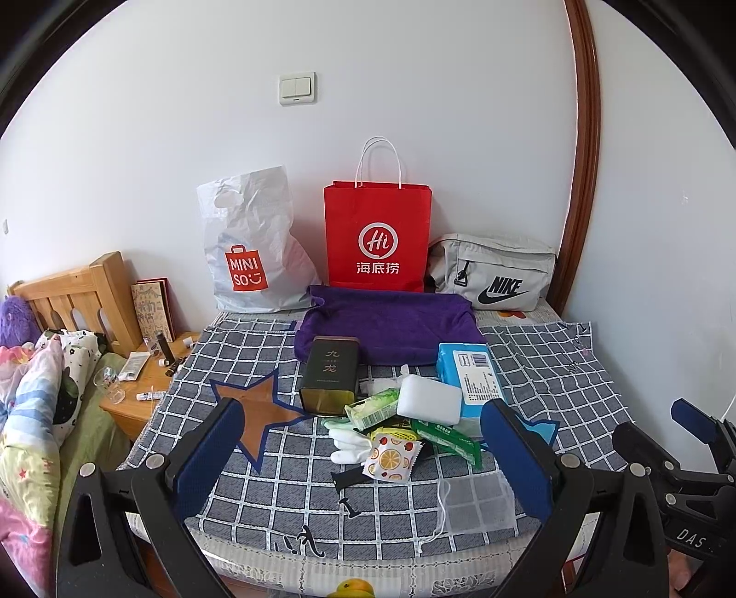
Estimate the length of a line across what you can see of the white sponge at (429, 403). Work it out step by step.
Real size ≈ 5.3 cm
Opposite edges: (426, 421), (434, 380)
Apparent size = √((434 - 426)² + (421 - 380)²) = 42 px
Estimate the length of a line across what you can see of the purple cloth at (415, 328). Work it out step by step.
Real size ≈ 35.7 cm
Opposite edges: (302, 323), (479, 331)
Apparent size = √((479 - 302)² + (331 - 323)²) = 177 px
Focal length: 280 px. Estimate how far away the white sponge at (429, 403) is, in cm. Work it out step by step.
Depth = focal length × real size / apparent size = 280 × 5.3 / 42 = 35.3 cm
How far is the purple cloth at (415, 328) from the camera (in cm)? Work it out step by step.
Depth = focal length × real size / apparent size = 280 × 35.7 / 177 = 56.5 cm
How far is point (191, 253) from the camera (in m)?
0.716
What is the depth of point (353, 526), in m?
0.269
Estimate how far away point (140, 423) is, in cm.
54.1
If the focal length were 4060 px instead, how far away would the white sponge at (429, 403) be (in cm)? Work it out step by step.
Depth = focal length × real size / apparent size = 4060 × 5.3 / 42 = 512.3 cm
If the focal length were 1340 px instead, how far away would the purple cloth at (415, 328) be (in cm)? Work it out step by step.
Depth = focal length × real size / apparent size = 1340 × 35.7 / 177 = 270.3 cm
